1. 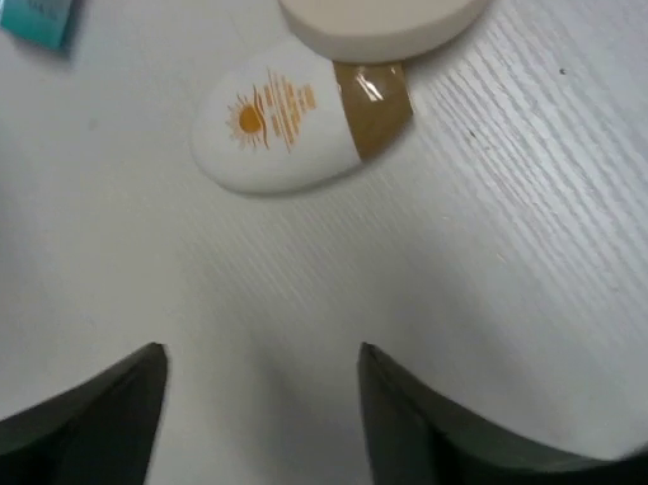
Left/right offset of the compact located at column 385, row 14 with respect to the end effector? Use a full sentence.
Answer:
The sideways correction needed to align the end effector with the compact located at column 385, row 14 is 41 mm to the right.
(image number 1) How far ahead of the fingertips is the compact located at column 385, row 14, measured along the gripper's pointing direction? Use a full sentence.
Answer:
The forward offset of the compact located at column 385, row 14 from the gripper's fingertips along the gripper's axis is 106 mm.
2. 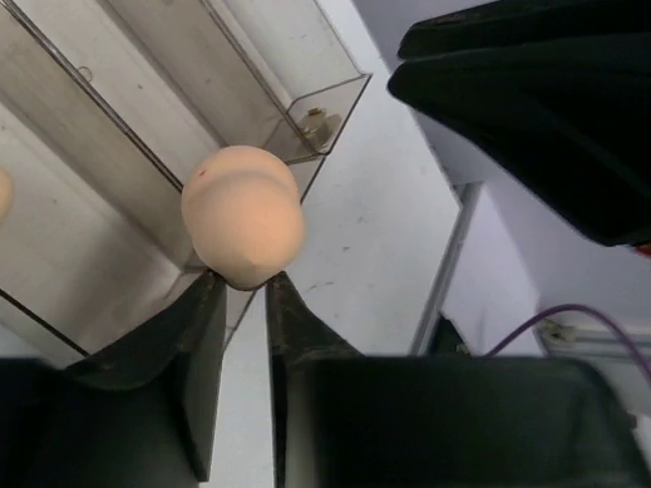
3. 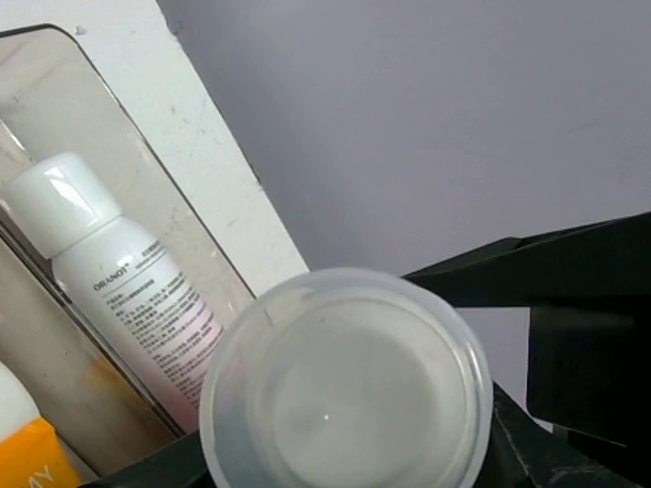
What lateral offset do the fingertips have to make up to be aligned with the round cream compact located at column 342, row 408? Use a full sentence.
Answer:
The lateral shift required before the jaws line up with the round cream compact located at column 342, row 408 is 5 mm to the left.
